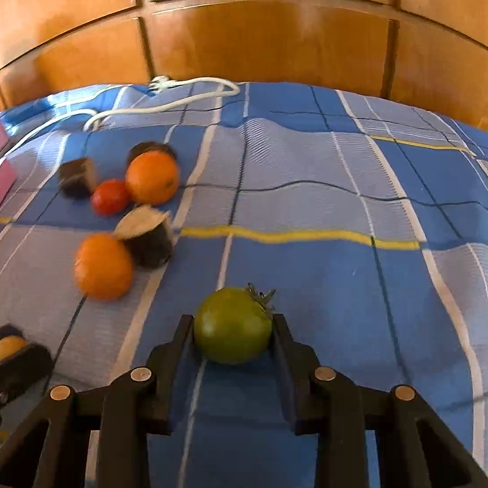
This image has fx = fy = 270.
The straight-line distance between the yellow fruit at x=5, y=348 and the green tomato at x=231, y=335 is 11.3 centimeters.
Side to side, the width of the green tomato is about 3.0 centimeters.
